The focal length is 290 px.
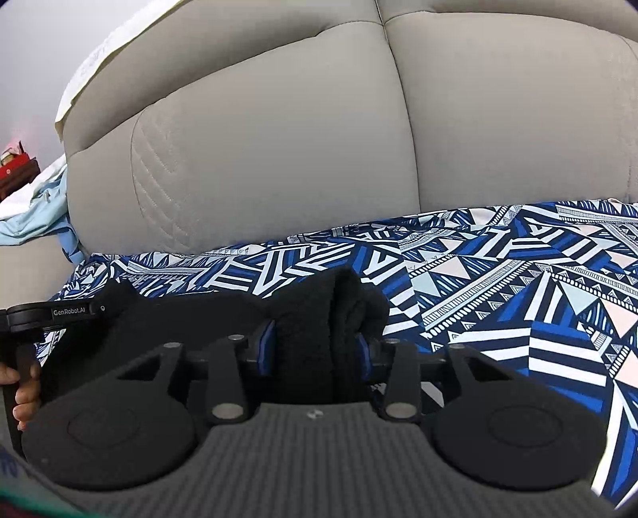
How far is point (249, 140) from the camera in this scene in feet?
1.037

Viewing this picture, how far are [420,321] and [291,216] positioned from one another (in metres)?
0.212

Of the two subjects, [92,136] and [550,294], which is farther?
[92,136]

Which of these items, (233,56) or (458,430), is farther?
(233,56)

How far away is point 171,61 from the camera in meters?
0.319

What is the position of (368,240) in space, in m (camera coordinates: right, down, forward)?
(0.052, -0.012, 0.292)

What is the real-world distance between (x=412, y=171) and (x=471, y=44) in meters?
0.172

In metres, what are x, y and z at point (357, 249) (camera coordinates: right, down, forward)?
(0.039, -0.004, 0.279)

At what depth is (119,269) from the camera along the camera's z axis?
405mm

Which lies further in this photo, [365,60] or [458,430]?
[365,60]

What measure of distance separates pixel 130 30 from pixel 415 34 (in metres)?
0.440

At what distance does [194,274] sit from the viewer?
319 mm

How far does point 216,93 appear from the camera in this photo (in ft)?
1.031

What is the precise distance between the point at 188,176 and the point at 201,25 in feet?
0.707

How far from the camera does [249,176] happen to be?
329mm

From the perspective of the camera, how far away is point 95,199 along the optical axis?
0.417 metres

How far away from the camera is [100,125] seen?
1.291ft

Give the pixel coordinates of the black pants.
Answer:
[311,319]
